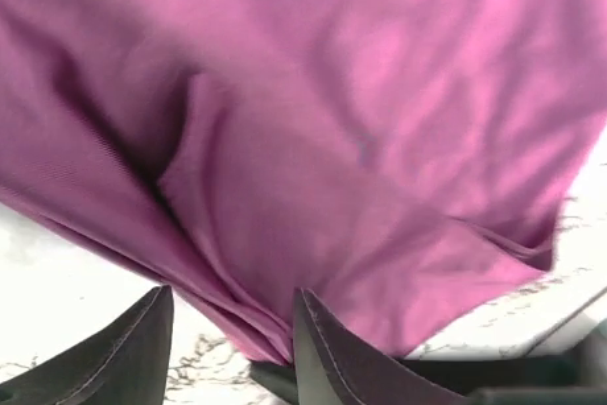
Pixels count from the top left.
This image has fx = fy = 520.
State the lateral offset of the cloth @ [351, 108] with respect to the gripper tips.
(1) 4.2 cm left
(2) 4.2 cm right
(2)
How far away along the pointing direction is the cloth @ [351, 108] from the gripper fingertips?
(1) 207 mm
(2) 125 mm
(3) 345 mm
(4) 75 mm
(4)
